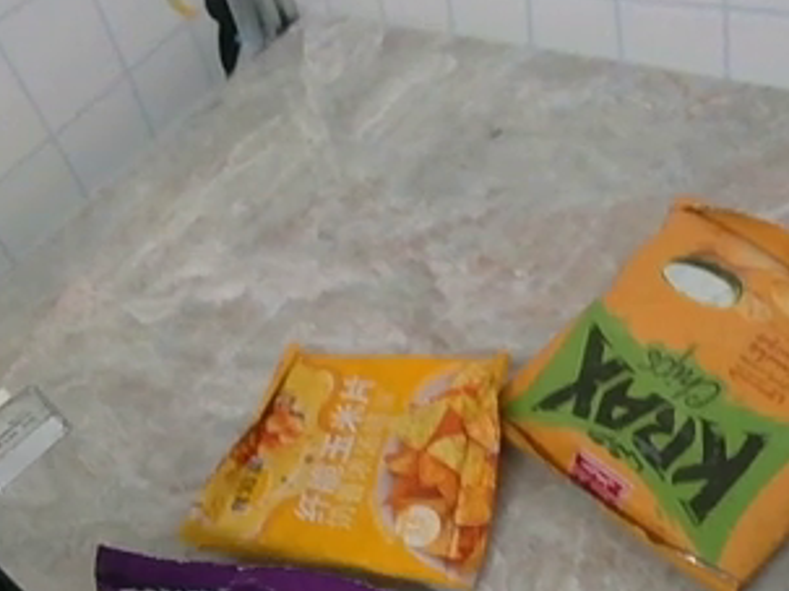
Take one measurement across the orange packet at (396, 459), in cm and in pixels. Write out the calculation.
Real size: about 13.3 cm
Endpoints: (244, 437), (497, 474)
Size in the image = sqrt((497 - 244)^2 + (474 - 437)^2) = 256 px
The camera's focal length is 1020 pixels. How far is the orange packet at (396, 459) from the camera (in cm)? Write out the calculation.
Distance = focal length * real size / size in the image = 1020 * 13.3 / 256 = 53.0 cm
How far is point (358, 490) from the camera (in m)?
0.494
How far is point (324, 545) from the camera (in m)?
0.478
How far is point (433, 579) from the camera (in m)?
0.454
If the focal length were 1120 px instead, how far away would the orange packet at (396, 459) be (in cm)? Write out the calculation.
Distance = focal length * real size / size in the image = 1120 * 13.3 / 256 = 58.2 cm
